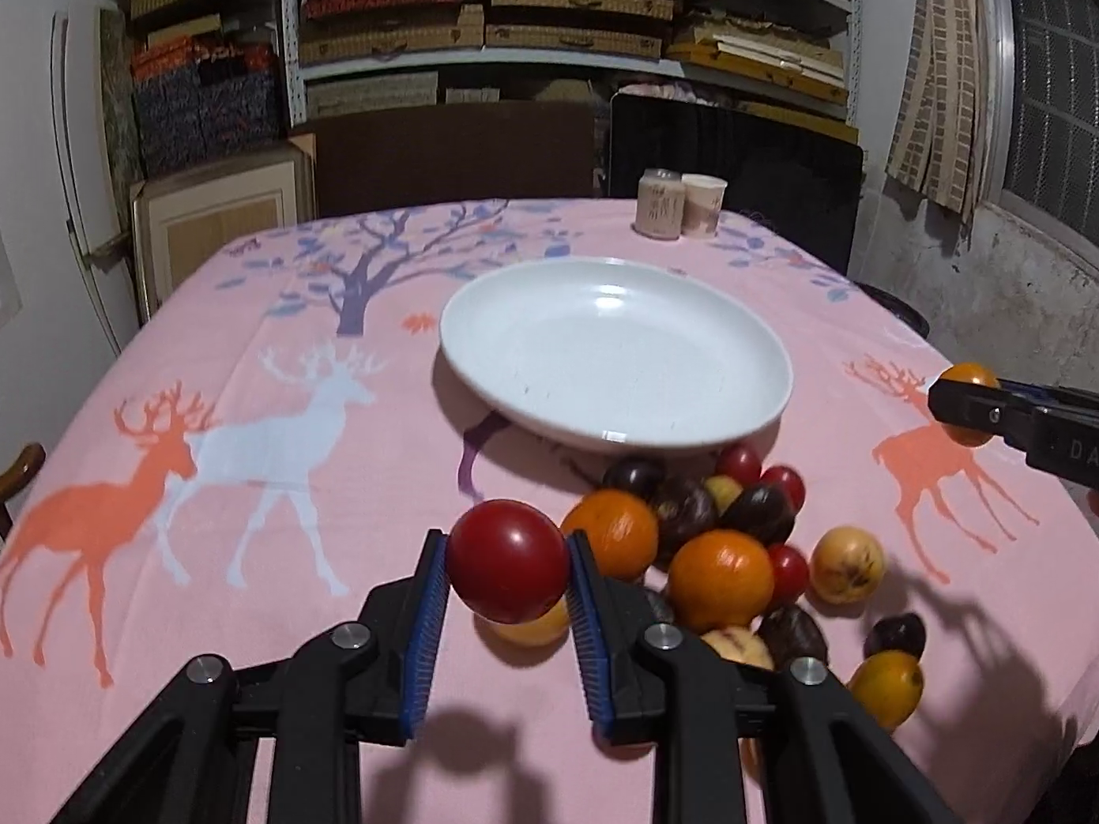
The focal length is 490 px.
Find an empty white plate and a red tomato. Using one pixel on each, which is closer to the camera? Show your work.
Empty white plate: pixel (619, 355), depth ~ 35.6 cm
Red tomato: pixel (507, 561), depth ~ 10.6 cm
Depths: 10.6 < 35.6
Closer to the camera: red tomato
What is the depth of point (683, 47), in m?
1.077
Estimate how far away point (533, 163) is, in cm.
128.0
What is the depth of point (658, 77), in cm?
118.0
